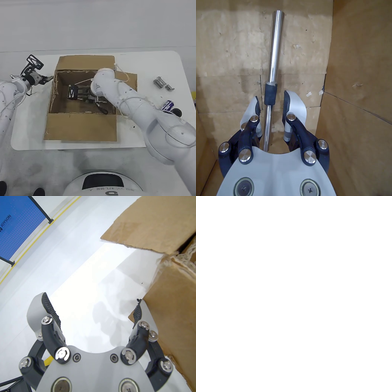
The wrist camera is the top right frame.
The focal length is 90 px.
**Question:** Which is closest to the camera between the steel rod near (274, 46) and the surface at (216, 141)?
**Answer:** It looks like the steel rod near (274, 46) is nearer.

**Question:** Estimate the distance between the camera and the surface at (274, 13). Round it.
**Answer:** It's 4 inches away.

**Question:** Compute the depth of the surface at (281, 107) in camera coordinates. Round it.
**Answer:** Roughly 6 inches from the viewpoint.

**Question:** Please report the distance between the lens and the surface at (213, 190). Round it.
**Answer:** Somewhere near 5 inches.

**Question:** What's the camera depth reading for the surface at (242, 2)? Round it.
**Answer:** Looks like 4 inches.

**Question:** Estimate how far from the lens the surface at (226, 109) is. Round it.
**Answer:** The camera is 5 inches from the surface at (226, 109).

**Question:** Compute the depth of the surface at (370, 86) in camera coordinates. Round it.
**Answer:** Around 4 inches.

